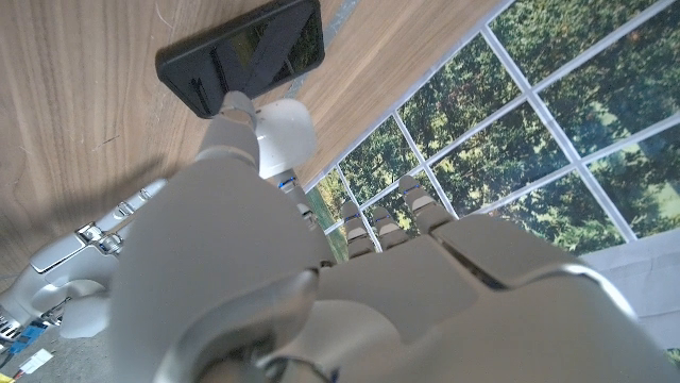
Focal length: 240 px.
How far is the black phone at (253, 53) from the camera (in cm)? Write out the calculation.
Physical size ≈ 16.7 cm
Edges: (171, 90), (321, 23)
Size in pixels = √((321 − 171)² + (90 − 23)²) = 164 px
Depth = focal length × physical size ÷ size in pixels = 240 × 16.7 ÷ 164 = 24.4 cm
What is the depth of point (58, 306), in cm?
26.6
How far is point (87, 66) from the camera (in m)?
0.202
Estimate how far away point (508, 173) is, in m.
0.418
